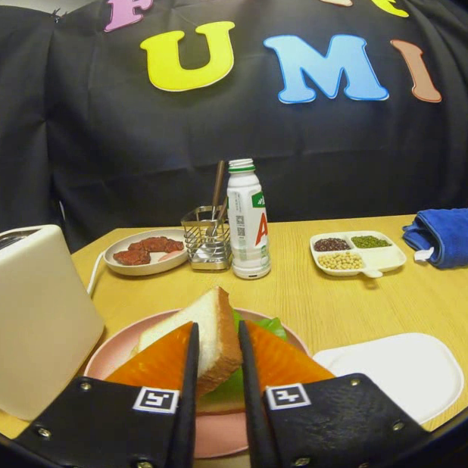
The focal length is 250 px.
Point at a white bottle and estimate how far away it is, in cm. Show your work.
Position in the image: (247, 220)
Edges: (228, 220), (267, 217)
Apparent span = √((267 - 228)² + (220 - 217)²) = 39 px
Real span ≈ 5.7 cm
Distance from the camera = focal length × real span / apparent span = 250 × 5.7 / 39 = 36.5 cm
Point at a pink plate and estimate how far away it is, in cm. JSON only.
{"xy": [114, 359], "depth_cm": 19.4}
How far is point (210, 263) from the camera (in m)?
0.430
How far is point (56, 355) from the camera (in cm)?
16.6
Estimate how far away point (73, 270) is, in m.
0.229
